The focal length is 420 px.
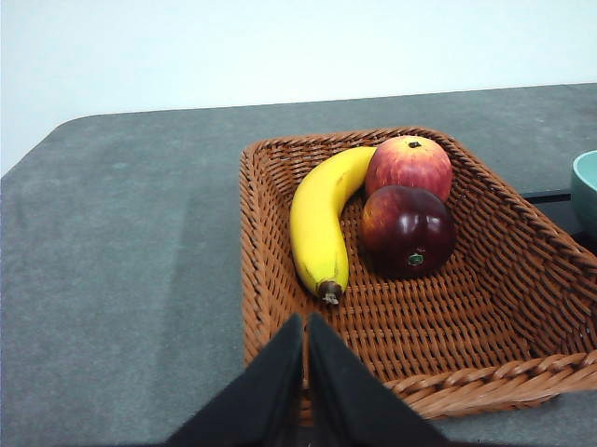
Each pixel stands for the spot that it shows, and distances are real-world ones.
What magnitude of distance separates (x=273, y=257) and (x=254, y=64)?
51.7 centimetres

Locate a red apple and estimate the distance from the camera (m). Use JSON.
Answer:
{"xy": [408, 167], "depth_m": 0.338}

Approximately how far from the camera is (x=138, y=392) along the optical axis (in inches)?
9.85

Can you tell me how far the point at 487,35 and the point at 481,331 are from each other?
64.2 centimetres

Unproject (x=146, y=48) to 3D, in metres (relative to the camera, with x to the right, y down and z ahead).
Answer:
(-0.248, -0.275, 0.668)

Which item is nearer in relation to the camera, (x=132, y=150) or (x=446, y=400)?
(x=446, y=400)

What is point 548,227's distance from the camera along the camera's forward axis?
10.47 inches

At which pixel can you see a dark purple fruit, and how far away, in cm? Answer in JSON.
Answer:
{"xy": [408, 230], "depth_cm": 28.3}

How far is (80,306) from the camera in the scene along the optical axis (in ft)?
1.03

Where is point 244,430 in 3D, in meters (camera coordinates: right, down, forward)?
(-0.010, 0.034, 0.070)

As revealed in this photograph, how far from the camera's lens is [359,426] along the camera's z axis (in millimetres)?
70

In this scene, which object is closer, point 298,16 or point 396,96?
point 298,16

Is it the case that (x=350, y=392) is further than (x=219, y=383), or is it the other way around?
(x=219, y=383)

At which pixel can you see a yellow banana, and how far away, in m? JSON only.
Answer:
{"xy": [322, 218], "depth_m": 0.310}

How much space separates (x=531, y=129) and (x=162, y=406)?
581mm

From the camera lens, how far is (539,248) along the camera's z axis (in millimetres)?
265

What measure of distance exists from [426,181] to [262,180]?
0.14m

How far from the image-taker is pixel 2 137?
2.320 ft

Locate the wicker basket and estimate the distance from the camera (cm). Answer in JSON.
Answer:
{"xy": [494, 373], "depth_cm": 18.4}

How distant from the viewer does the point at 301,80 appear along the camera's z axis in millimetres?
728

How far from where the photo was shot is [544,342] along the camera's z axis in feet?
0.80
